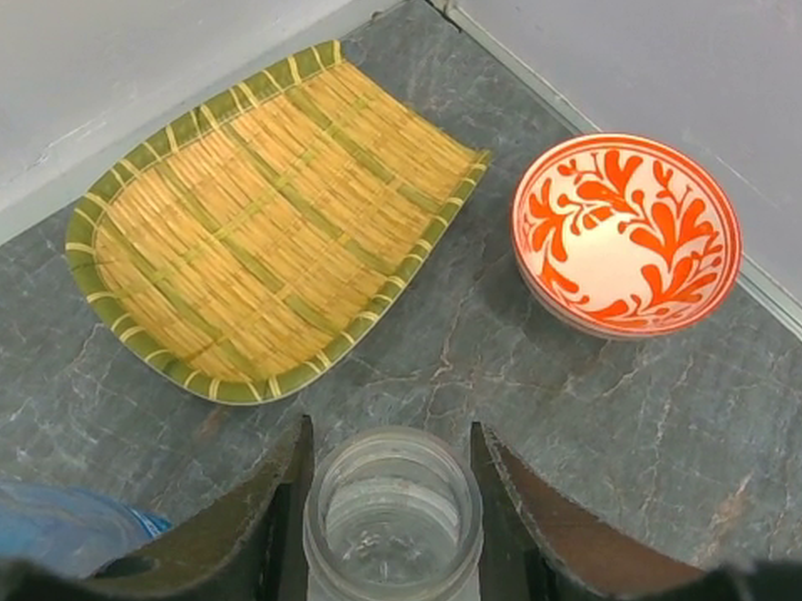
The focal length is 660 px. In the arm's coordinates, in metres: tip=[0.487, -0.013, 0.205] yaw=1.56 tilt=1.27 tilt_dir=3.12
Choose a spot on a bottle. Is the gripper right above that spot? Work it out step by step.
Bottle: pixel (71, 531)
Spot straight below the gripper: (397, 454)
Offset right in the image ≈ -0.091 m
Offset up in the image ≈ -0.014 m
Image right, in the arm's axes = (cos(yaw), sin(yaw)) = (cos(1.56), sin(1.56)) = (0.011, 1.000)
Image up, in the arm's axes = (-sin(yaw), cos(yaw)) = (-1.000, 0.011)
Move = offset right · image right + offset up · image up = -0.091 · (0.011, 1.000) + (-0.014) · (-1.000, 0.011) = (0.013, -0.091) m
Goal = tip + move = (0.487, -0.013) + (0.013, -0.091) = (0.500, -0.104) m
Length of the move = √(0.013² + (-0.091)²) = 0.092 m
Lined up (within 0.02 m)? 0.092 ≥ 0.02, so no
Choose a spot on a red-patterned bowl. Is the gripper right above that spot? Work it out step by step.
Red-patterned bowl: pixel (627, 231)
Spot straight below the gripper: (397, 454)
Offset right in the image ≈ 0.130 m
Offset up in the image ≈ 0.165 m
Image right, in the arm's axes = (cos(yaw), sin(yaw)) = (cos(1.56), sin(1.56)) = (0.011, 1.000)
Image up, in the arm's axes = (-sin(yaw), cos(yaw)) = (-1.000, 0.011)
Move = offset right · image right + offset up · image up = 0.130 · (0.011, 1.000) + 0.165 · (-1.000, 0.011) = (-0.164, 0.132) m
Goal = tip + move = (0.487, -0.013) + (-0.164, 0.132) = (0.323, 0.119) m
Length of the move = √((-0.164)² + 0.132²) = 0.211 m
Lined up (within 0.02 m)? 0.211 ≥ 0.02, so no
